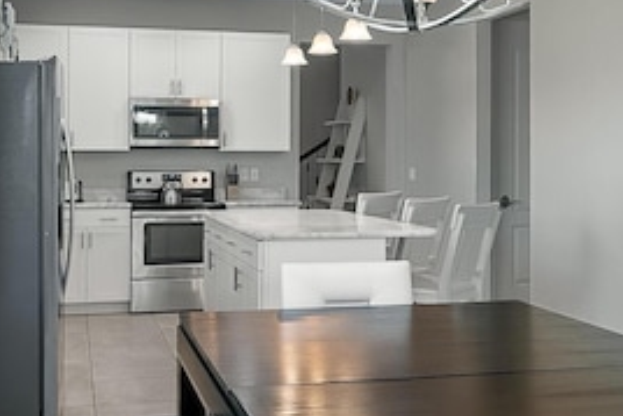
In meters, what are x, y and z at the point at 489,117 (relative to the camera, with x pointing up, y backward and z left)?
(0.71, -6.83, -1.38)

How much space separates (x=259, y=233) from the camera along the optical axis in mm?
4354

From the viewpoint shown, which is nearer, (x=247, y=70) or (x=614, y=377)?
(x=614, y=377)

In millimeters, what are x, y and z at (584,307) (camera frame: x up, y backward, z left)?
(-581, -5196, -1600)

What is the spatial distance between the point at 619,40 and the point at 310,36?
3481 millimetres

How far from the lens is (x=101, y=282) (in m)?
6.87

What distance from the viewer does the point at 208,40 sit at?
724 centimetres

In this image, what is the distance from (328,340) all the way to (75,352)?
3.59 metres

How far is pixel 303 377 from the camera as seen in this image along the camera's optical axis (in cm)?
191

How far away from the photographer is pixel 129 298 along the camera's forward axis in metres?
6.92

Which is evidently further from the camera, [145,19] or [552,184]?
[145,19]

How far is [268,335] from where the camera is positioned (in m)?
2.35

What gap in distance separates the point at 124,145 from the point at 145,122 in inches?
10.0

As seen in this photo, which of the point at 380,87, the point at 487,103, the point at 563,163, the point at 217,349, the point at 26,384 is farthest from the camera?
the point at 380,87

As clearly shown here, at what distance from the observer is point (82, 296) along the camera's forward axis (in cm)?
685

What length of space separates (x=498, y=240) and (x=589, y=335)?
4.64 m

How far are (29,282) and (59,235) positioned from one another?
29cm

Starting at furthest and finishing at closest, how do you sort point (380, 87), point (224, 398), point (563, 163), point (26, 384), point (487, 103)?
point (380, 87) → point (487, 103) → point (563, 163) → point (26, 384) → point (224, 398)

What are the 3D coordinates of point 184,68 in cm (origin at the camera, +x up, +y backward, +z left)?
(115, -722, 105)

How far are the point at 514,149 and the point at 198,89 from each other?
262 cm

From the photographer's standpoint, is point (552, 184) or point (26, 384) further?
point (552, 184)

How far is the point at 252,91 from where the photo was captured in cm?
737

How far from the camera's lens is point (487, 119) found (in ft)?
22.4
